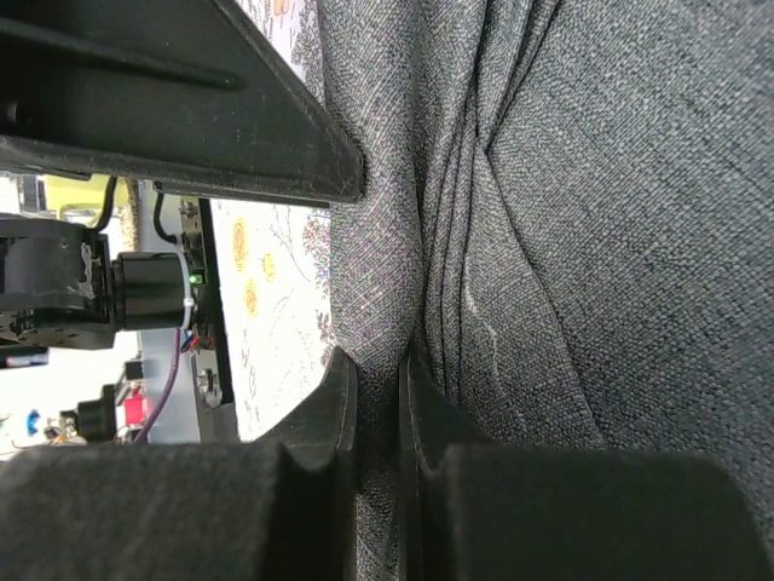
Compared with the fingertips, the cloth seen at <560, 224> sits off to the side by 4.2 centimetres right.
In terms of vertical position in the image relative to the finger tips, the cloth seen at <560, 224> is further up.
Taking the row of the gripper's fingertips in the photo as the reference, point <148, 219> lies above it.
